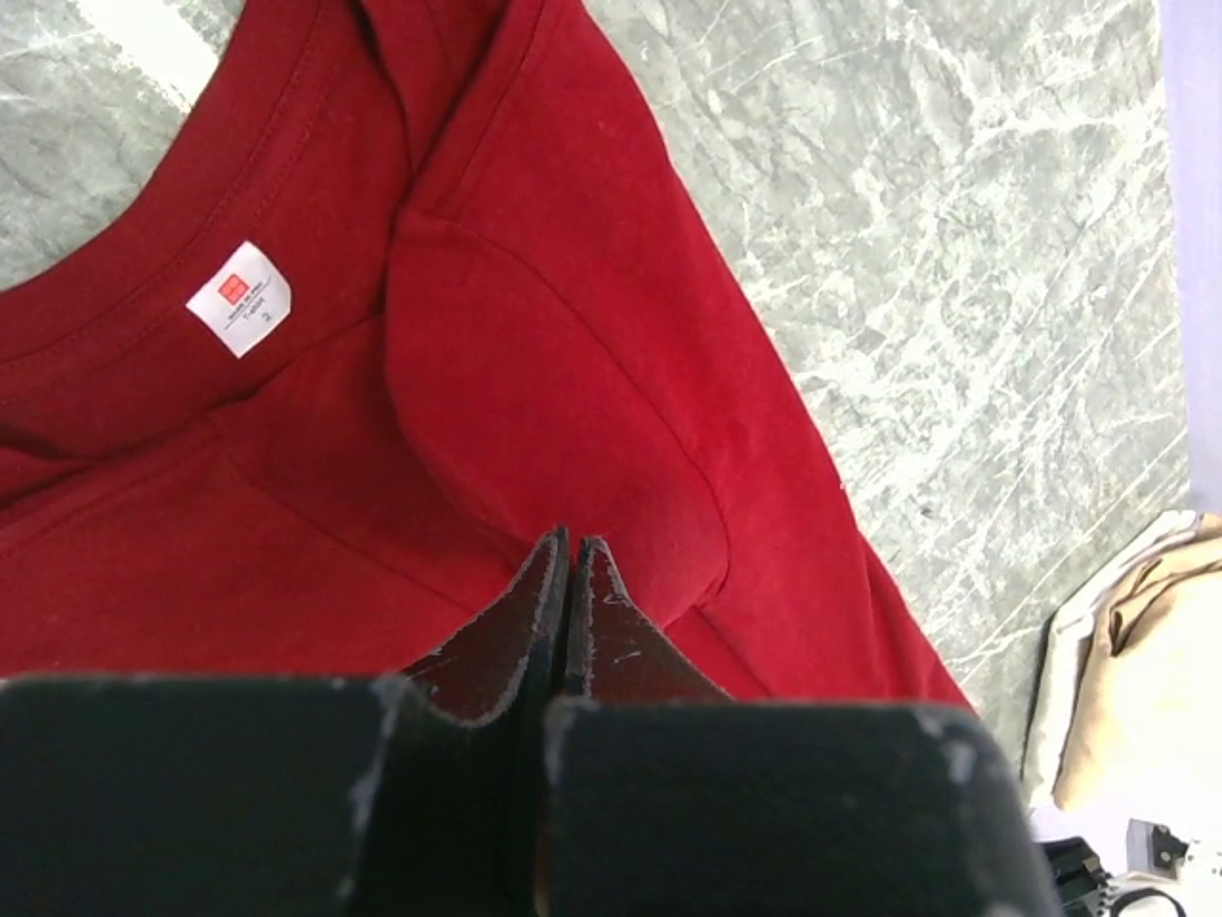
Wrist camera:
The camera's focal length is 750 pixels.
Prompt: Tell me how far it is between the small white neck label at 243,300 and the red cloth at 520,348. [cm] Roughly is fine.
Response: 8

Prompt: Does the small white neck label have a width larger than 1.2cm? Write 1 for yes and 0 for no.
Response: 1

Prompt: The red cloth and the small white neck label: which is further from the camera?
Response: red cloth

